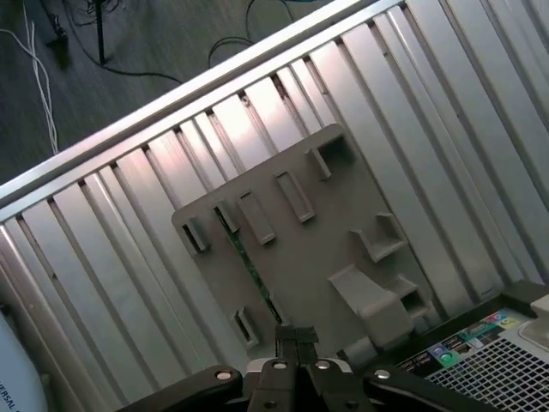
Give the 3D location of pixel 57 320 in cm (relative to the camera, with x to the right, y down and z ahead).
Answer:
(-23.9, 12.2, 37.4)

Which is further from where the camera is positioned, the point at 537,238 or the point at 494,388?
the point at 537,238

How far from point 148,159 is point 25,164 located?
1.136m

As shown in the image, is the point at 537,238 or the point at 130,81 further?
the point at 130,81

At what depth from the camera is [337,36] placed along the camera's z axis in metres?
0.365

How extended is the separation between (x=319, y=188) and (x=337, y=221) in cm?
4.0

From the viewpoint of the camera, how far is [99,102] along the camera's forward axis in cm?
119.4

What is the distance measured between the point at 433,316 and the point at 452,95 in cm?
24.2

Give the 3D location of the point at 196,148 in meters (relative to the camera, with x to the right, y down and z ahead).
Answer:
(-0.082, -0.068, 0.368)

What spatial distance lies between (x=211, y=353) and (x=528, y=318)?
320 millimetres

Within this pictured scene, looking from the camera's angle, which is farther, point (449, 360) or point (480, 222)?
point (480, 222)

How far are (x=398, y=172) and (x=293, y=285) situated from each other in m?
0.166

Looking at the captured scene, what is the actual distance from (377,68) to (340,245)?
195mm

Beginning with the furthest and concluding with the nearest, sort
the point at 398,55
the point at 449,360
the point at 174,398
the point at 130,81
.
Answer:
the point at 130,81
the point at 398,55
the point at 449,360
the point at 174,398

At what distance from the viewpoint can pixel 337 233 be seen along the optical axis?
36.2 centimetres

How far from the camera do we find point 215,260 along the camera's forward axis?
0.363 meters

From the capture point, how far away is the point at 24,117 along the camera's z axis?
120.8 cm

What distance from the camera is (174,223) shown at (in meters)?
0.362

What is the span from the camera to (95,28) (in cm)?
118.0

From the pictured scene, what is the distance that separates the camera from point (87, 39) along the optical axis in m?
1.184

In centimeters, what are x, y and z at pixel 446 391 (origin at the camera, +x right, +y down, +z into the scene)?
(5.2, 5.5, 10.2)

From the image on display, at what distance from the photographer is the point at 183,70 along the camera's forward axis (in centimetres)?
118.4

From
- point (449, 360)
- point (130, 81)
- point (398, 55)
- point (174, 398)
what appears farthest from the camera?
point (130, 81)
